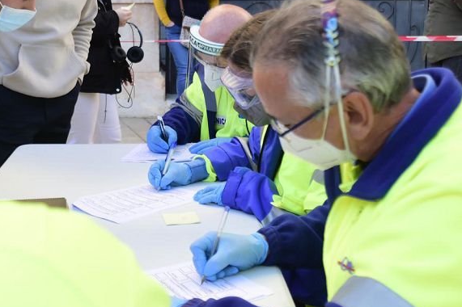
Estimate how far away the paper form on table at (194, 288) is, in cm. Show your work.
Endpoints: (159, 283), (263, 285)
Physical size: about 23.3 cm
Size in pixels = sqrt((263 - 159)^2 + (285 - 283)^2) = 104 px
Focal length: about 720 px
Distance = focal length * physical size / size in pixels = 720 * 23.3 / 104 = 161.3 cm
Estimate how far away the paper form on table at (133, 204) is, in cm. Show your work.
Endpoints: (79, 211), (196, 187)
Physical size: about 36.2 cm
Size in pixels = sqrt((196 - 79)^2 + (211 - 187)^2) = 119 px
Distance = focal length * physical size / size in pixels = 720 * 36.2 / 119 = 219.0 cm
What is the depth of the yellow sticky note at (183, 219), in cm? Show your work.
Endpoints: (163, 220), (199, 216)
Physical size: about 10.1 cm
Size in pixels = sqrt((199 - 163)^2 + (220 - 216)^2) = 36 px
Distance = focal length * physical size / size in pixels = 720 * 10.1 / 36 = 202.0 cm
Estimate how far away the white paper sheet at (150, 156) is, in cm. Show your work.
Endpoints: (125, 154), (193, 154)
Physical size: about 25.3 cm
Size in pixels = 193 - 125 = 68 px
Distance = focal length * physical size / size in pixels = 720 * 25.3 / 68 = 267.9 cm
